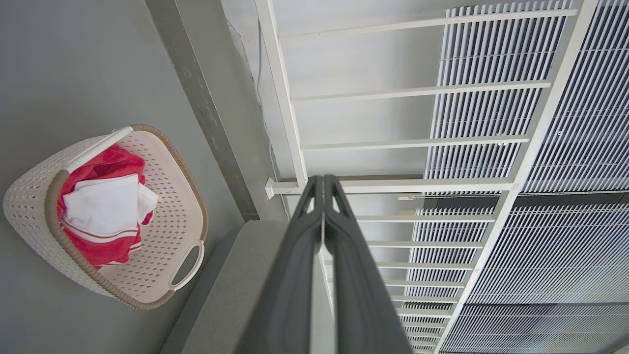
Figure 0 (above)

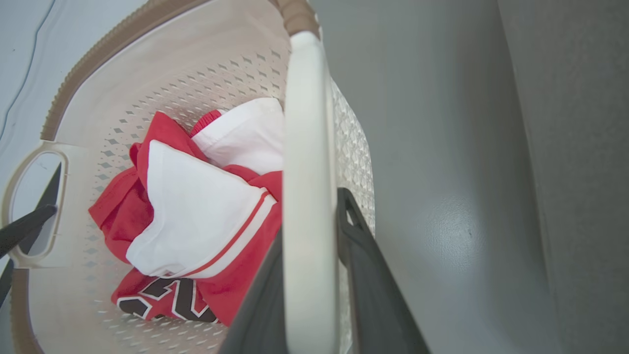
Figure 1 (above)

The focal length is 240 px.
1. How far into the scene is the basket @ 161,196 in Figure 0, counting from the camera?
20.5 inches
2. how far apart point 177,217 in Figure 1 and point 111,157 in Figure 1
4.0 inches
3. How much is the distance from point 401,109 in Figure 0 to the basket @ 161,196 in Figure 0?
37.1 inches
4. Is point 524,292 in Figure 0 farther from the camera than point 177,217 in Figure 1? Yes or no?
Yes
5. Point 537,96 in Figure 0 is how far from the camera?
29.0 inches
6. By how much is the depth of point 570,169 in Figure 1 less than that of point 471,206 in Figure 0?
34.5 inches
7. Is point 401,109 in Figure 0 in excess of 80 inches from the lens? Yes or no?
No
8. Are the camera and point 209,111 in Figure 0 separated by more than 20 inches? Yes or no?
Yes
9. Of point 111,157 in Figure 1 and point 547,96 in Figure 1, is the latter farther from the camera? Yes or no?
No
